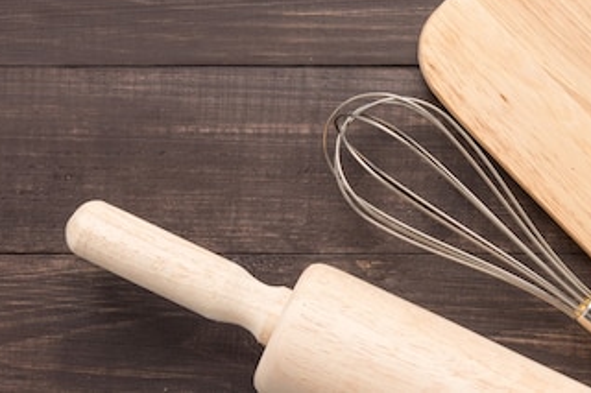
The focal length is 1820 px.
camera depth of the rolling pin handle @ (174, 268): 767 mm
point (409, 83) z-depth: 861 mm
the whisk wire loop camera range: 847 mm
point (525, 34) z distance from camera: 824 mm
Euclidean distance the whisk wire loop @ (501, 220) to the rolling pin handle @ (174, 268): 163 mm
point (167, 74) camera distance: 865 mm
